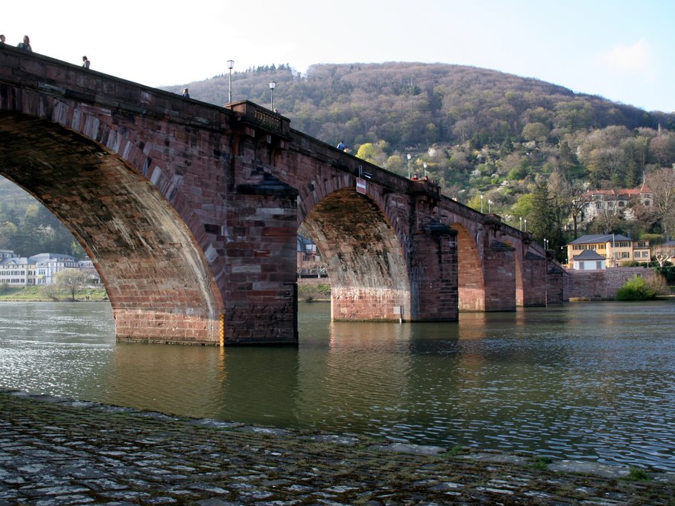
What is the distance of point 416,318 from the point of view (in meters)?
34.3

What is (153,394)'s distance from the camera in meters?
11.9

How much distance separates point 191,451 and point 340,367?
32.3 feet

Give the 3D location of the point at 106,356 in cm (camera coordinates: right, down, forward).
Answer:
(-594, 267, 1840)

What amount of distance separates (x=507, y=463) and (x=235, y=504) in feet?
8.66

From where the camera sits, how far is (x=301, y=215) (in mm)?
24604

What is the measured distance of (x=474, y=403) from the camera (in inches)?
433

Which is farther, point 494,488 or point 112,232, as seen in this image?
point 112,232

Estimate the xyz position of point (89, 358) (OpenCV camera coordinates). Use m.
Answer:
(-6.27, 2.66, 18.08)

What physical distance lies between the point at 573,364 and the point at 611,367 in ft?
3.02

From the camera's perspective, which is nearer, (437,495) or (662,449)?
(437,495)

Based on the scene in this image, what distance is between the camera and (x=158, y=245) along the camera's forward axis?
65.7 feet

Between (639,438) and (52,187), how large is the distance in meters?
15.8

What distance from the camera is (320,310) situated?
5358 centimetres

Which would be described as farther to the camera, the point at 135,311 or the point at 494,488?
the point at 135,311

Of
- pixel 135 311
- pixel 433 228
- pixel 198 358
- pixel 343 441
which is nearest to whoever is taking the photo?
pixel 343 441

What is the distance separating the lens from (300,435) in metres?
7.44

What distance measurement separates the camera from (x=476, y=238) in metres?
47.7

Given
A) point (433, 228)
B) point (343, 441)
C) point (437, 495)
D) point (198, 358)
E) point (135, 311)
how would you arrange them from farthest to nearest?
point (433, 228) > point (135, 311) > point (198, 358) > point (343, 441) > point (437, 495)

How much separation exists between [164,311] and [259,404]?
1129 cm

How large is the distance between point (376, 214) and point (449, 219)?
11.0 m

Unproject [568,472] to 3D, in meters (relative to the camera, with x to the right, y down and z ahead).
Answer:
(1.85, 1.76, 5.82)

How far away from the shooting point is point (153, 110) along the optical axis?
17.7 m
